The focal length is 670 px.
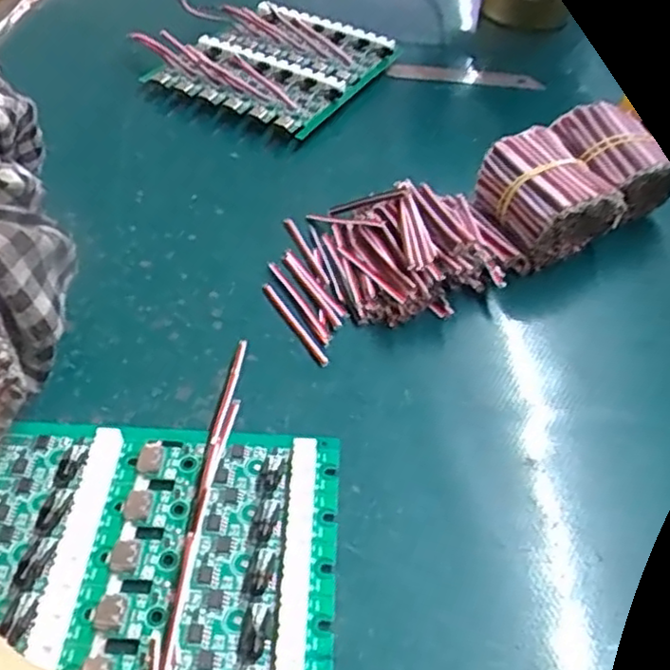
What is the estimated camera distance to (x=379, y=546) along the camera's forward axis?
201 millimetres

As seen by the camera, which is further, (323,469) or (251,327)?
(251,327)

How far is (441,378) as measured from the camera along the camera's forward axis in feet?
0.809

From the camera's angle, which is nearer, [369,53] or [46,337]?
[46,337]

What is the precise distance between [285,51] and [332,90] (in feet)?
0.167

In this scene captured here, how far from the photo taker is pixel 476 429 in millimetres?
232

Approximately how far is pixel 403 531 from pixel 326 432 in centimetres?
4.2

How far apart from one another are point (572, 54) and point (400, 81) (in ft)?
0.440

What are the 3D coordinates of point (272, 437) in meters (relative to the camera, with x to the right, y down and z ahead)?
(-0.021, 0.034, 0.222)

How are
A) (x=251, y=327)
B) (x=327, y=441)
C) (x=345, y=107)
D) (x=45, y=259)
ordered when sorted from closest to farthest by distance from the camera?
(x=45, y=259), (x=327, y=441), (x=251, y=327), (x=345, y=107)

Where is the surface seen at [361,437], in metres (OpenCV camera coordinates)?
(0.009, 0.035, 0.226)

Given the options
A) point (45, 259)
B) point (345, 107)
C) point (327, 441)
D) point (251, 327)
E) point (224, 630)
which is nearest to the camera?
point (224, 630)

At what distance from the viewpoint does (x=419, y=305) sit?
0.255m

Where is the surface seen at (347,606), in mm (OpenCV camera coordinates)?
(4, 77, 188)

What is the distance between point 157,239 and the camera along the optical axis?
0.287 metres

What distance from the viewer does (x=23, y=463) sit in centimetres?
21.1

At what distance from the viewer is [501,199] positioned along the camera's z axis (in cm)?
28.5

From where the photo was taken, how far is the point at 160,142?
34.8 cm

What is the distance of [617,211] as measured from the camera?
0.276 meters

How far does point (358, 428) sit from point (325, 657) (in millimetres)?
75

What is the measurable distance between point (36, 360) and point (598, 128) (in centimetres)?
24.4

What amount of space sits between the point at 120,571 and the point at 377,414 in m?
0.096
